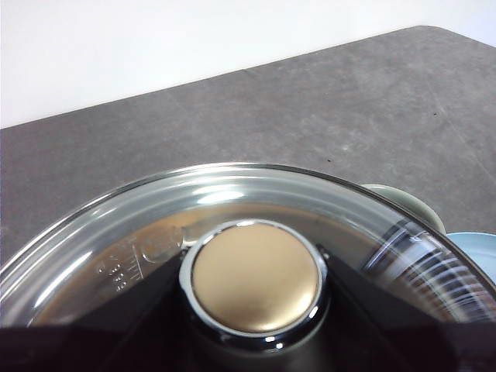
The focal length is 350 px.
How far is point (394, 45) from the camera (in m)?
0.764
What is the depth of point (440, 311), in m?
0.145
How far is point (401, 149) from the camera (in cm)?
48.6
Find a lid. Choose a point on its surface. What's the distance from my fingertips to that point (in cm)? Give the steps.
Where the fingertips would meet: at (253, 257), depth: about 13.3 cm
Lid: at (97, 252), depth: about 17.1 cm
Forward = object depth - fingertip depth = 17.1 - 13.3 = 3.8 cm
Right of the fingertips: about -7.5 cm
Down from the fingertips: about 0.5 cm
Total distance = sqrt(forward^2 + right^2 + down^2) = sqrt(3.8^2 + (-7.5)^2 + 0.5^2) = 8.4 cm
